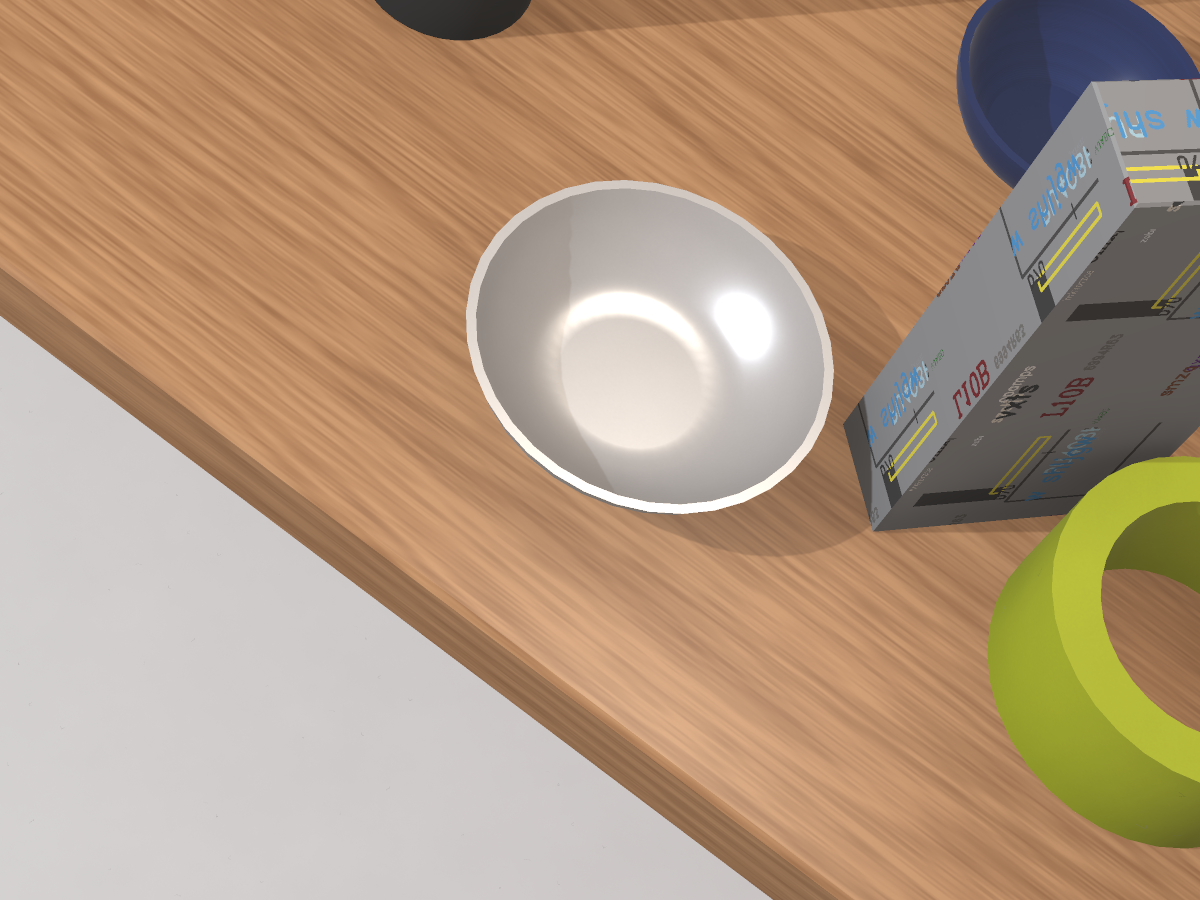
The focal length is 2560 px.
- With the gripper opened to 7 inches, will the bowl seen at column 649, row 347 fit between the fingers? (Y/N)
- Y
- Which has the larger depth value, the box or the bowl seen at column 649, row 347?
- the bowl
